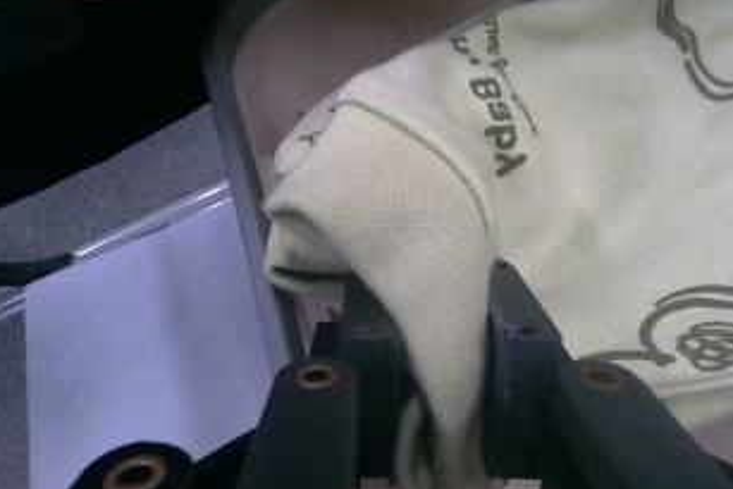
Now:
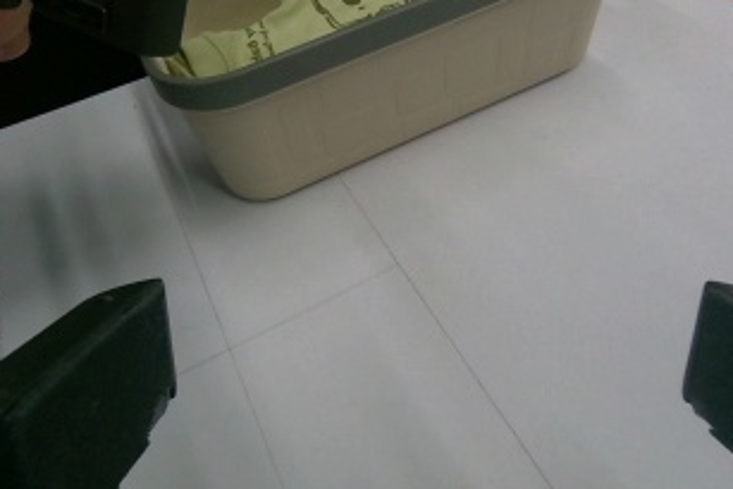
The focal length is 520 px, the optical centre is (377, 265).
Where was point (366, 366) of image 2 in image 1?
out of view
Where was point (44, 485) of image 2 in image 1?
on the gripper
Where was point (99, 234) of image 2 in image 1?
out of view
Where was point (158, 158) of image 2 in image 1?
hidden
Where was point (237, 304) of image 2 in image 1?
out of view
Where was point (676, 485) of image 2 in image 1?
out of view
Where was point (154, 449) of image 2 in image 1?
out of view
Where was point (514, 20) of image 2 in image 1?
out of view
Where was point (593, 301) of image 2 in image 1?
out of view
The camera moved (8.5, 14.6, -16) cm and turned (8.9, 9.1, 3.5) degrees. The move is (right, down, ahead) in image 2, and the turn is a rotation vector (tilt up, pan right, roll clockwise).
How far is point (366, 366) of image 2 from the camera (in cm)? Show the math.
Match in image 1: out of view, so can't triangulate
Depth by eye: about 23.2 cm
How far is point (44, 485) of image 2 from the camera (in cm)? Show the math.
Match in image 1: it moves with the camera, so can't triangulate
Depth by eye: about 5.8 cm
